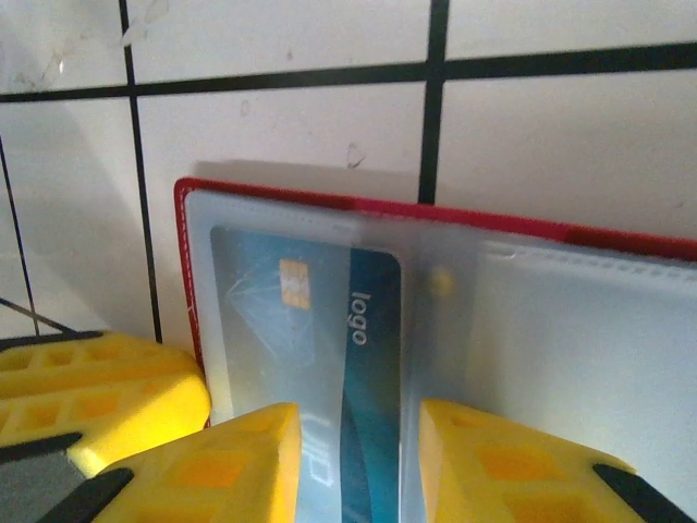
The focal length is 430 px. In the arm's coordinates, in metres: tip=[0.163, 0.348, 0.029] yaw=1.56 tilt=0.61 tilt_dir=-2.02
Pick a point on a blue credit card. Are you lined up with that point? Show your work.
Blue credit card: at (310, 309)
Where the gripper would land, going straight down: (369, 413)
Error right in the picture ≈ -0.013 m
Error up in the picture ≈ 0.023 m
Picture right, in the arm's axes = (cos(yaw), sin(yaw)) = (cos(1.56), sin(1.56)) = (0.011, 1.000)
Picture up, in the arm's axes = (-sin(yaw), cos(yaw)) = (-1.000, 0.011)
Move = error right × picture right + error up × picture up = -0.013 × (0.011, 1.000) + 0.023 × (-1.000, 0.011) = (-0.023, -0.013) m
Target = tip + move = (0.163, 0.348) + (-0.023, -0.013) = (0.140, 0.335) m
Length of the move = √((-0.023)² + (-0.013)²) = 0.026 m
Lined up (within 0.02 m)? 0.026 ≥ 0.02, so no
